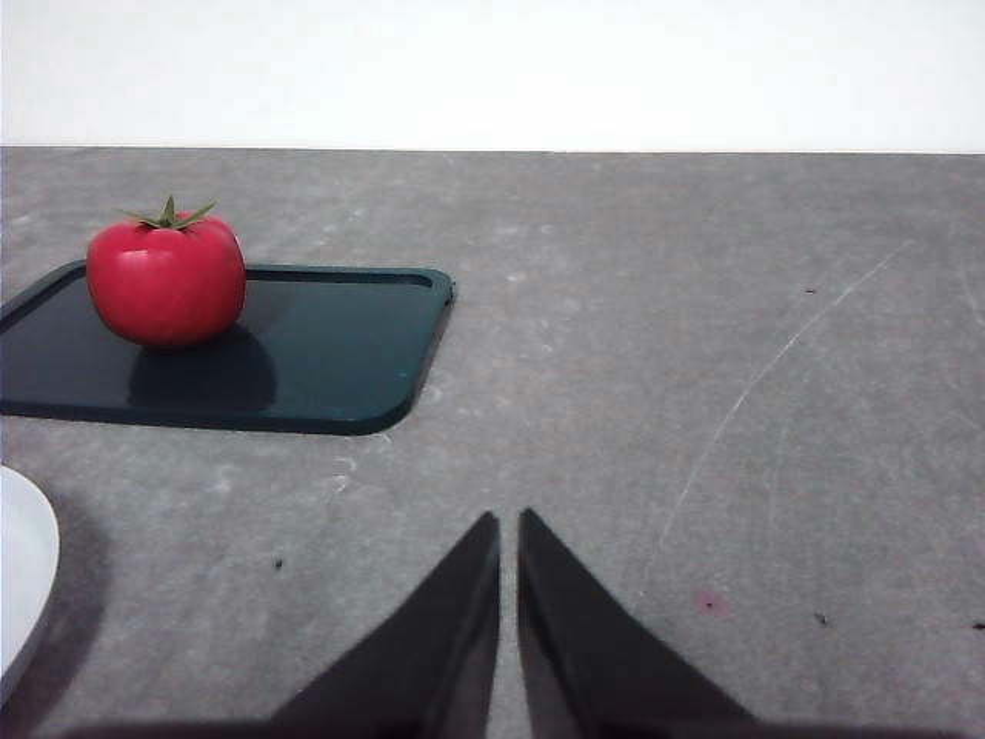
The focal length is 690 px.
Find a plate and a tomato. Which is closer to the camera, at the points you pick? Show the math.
Plate: pixel (28, 524), depth: about 27.0 cm
Tomato: pixel (165, 277), depth: about 34.6 cm
Depths: 27.0 < 34.6
Answer: plate
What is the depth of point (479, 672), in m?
0.095
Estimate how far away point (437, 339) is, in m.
0.394
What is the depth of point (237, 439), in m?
0.326
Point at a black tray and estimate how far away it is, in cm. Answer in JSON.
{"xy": [330, 347], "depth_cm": 38.4}
